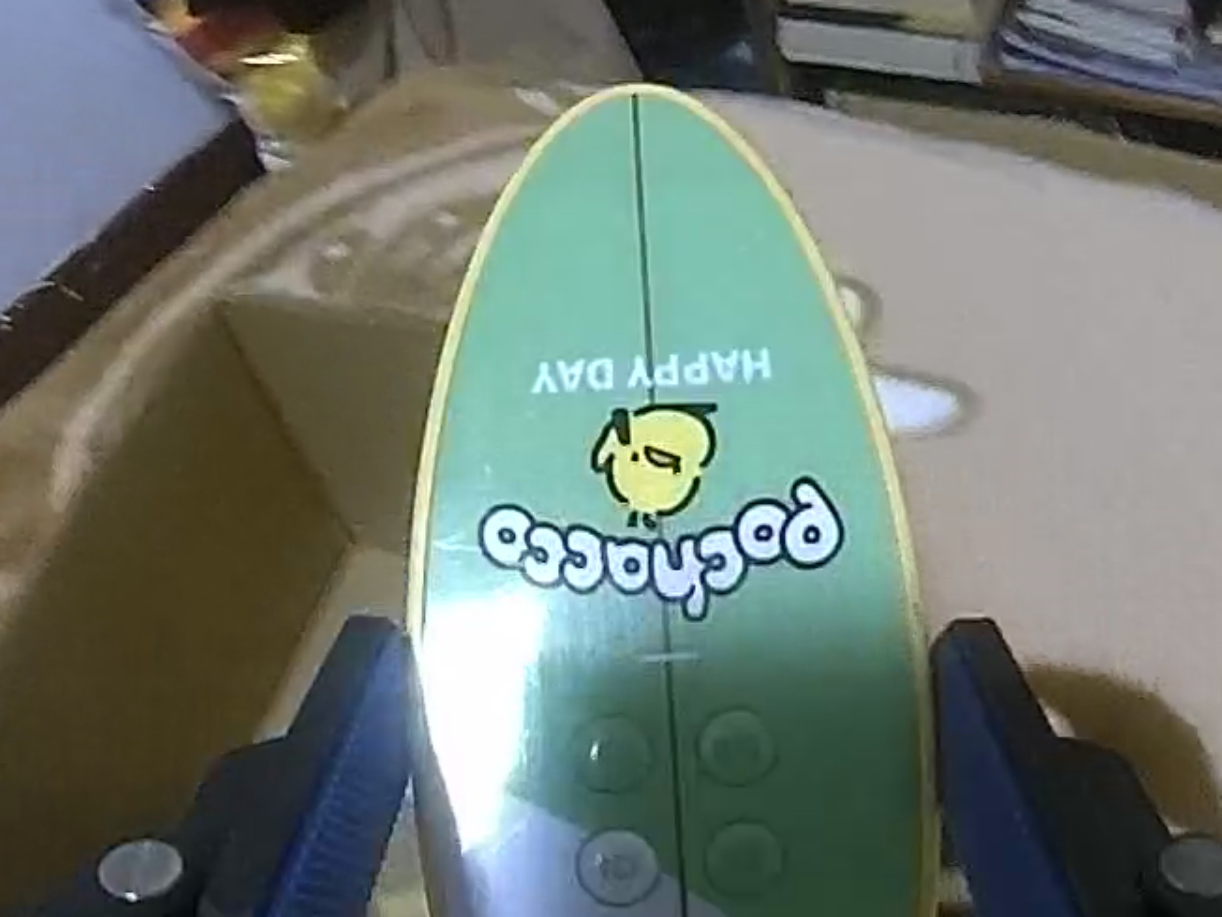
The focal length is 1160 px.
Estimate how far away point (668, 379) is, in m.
0.12
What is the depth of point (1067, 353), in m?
0.36
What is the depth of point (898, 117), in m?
1.13
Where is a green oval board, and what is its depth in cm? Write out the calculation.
Position in the image: (668, 621)
Edges: (428, 720), (925, 692)
Size in the image = √((925 − 428)² + (720 − 692)²) = 498 px
True size ≈ 4.9 cm
Depth = focal length × true size / size in the image = 1160 × 4.9 / 498 = 11.4 cm
